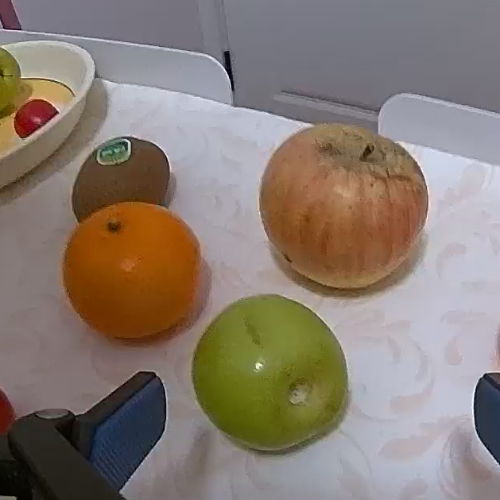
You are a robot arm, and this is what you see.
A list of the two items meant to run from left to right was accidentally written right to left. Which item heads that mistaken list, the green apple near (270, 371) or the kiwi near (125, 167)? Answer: the green apple
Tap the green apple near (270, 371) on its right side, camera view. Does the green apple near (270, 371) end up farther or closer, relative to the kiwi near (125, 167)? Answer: closer
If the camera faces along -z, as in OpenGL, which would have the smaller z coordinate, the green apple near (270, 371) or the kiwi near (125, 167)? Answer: the kiwi
